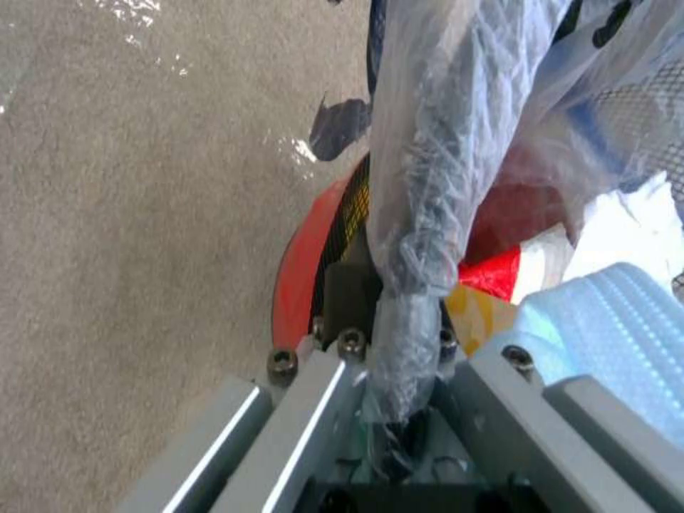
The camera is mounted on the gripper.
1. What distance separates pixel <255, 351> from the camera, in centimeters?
34.1
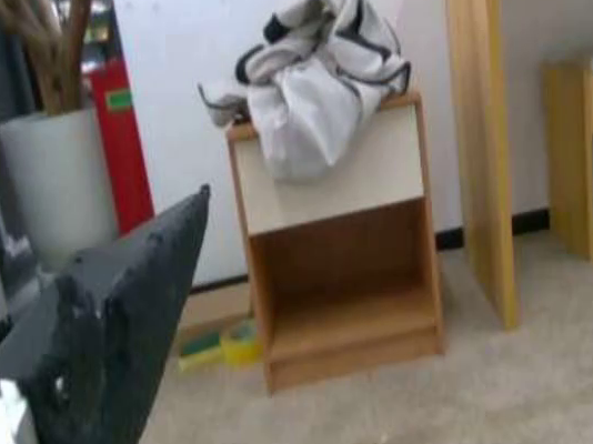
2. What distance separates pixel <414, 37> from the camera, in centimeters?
157.4
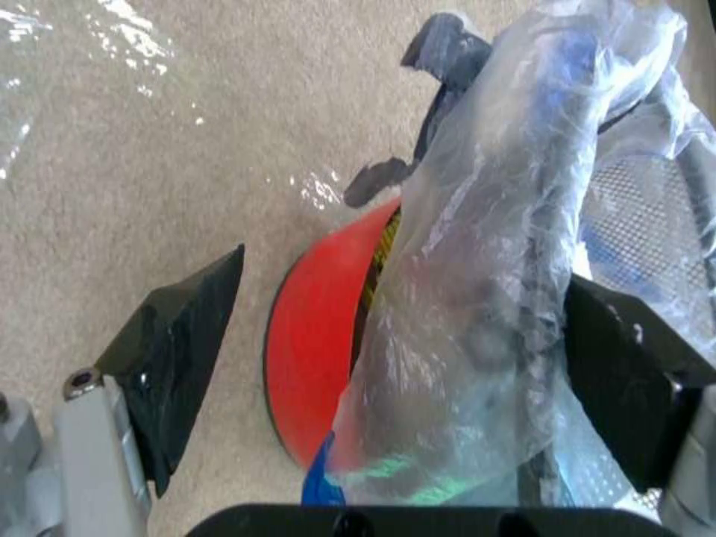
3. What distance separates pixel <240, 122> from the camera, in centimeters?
31.1
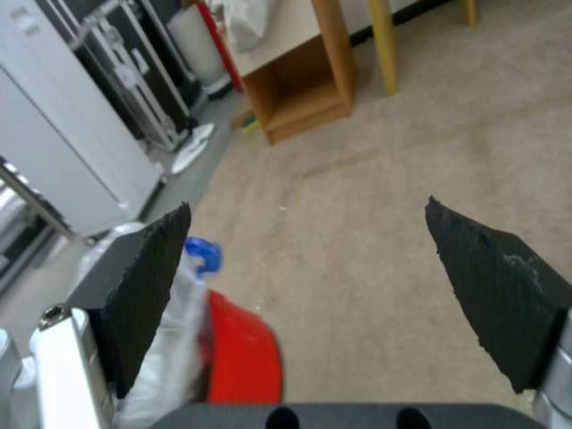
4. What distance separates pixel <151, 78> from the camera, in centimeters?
191.1
